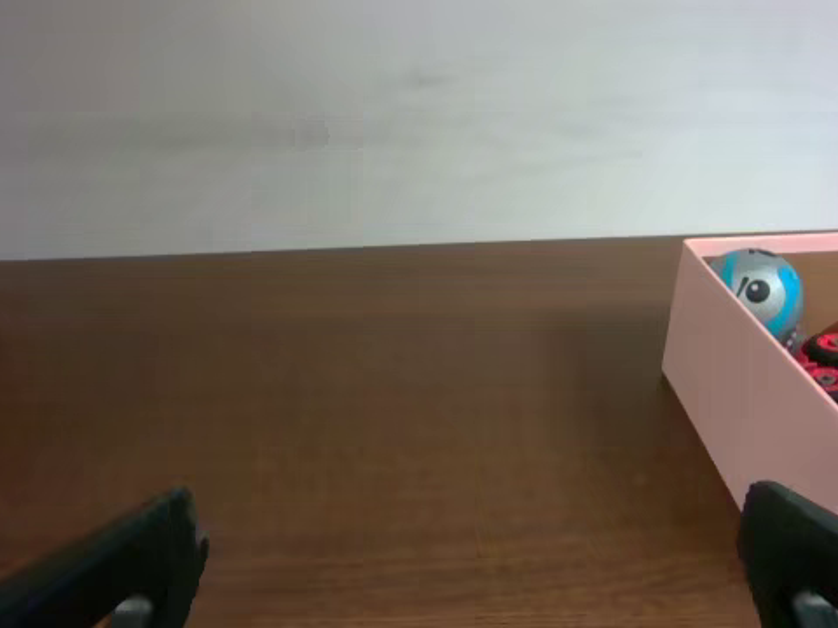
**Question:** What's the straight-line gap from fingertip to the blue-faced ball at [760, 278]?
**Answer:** It measures 28.3 centimetres.

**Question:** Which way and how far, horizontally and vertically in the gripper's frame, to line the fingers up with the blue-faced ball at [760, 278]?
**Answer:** Go 16.1 centimetres to the right and 5.0 centimetres down.

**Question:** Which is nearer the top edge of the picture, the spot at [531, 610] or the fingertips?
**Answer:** The fingertips are closer to the top edge than the spot at [531, 610].

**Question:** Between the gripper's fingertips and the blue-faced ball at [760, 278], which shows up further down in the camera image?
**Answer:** The gripper's fingertips are further down in the camera image.

